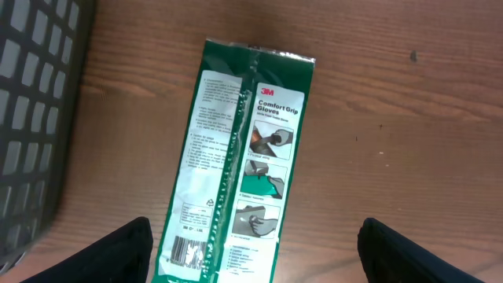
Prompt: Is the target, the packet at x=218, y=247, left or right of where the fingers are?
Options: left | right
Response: left

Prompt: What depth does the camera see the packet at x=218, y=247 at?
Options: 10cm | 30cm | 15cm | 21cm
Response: 30cm

